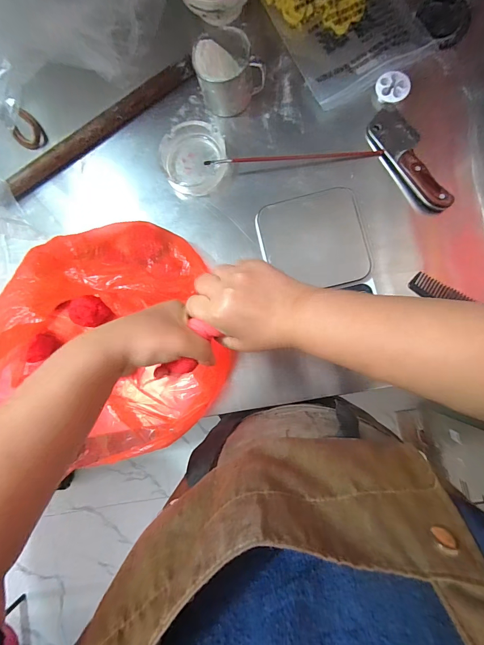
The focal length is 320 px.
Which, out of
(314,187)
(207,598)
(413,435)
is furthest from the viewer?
(413,435)

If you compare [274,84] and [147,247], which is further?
[274,84]

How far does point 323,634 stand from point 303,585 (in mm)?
18

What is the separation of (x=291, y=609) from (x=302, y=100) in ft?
2.012

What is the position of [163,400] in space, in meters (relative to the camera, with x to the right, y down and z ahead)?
(-0.120, 0.118, 0.484)

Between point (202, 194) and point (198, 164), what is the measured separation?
4.7 centimetres

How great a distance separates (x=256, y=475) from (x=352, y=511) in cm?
5.6

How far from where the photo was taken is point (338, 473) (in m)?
0.192

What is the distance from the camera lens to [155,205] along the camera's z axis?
0.544 metres

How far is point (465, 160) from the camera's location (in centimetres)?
74.3

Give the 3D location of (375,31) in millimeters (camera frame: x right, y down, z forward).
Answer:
(208, -453, 498)

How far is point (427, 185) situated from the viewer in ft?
1.531

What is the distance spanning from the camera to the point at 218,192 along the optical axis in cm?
51.8

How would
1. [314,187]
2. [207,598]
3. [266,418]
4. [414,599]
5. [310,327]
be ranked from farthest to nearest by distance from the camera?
[314,187] > [266,418] > [310,327] > [207,598] > [414,599]

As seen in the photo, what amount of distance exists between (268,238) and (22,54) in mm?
429

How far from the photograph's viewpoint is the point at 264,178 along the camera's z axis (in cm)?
50.4

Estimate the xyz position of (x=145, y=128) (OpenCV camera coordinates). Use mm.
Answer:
(-162, -327, 537)

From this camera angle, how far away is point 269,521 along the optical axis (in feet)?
0.482

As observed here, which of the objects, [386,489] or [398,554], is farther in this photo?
[386,489]

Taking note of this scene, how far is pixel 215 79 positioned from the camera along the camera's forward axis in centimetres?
46.8

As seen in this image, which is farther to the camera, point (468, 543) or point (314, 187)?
point (314, 187)

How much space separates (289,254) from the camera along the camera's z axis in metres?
0.454

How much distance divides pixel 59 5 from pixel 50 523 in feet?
5.362
